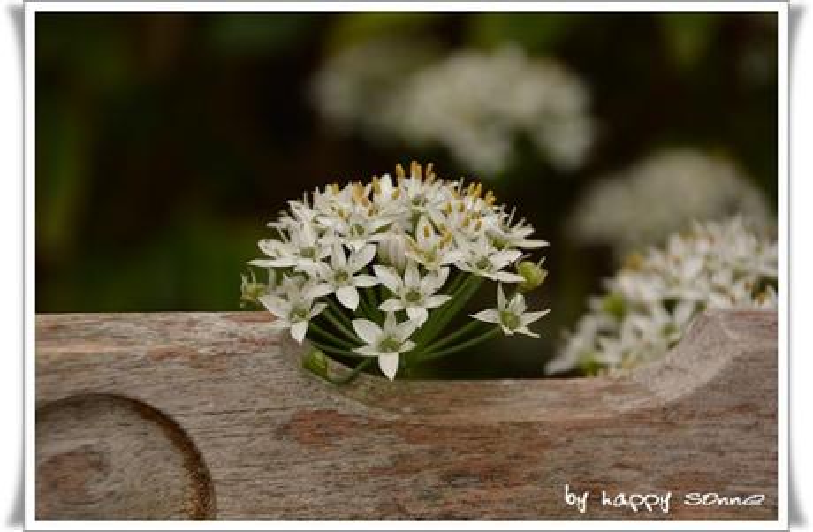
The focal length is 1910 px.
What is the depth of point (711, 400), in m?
0.332
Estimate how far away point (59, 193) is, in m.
0.477
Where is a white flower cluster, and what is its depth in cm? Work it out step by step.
Pixel: (395, 266)
Edge pixels: (243, 283), (539, 262)
Span in the image = sqrt((539 - 243)^2 + (283 - 262)^2) = 297 px
True span ≈ 5.0 cm
Depth = focal length * true span / span in the image = 1910 * 5.0 / 297 = 32.2 cm
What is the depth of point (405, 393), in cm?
33.4
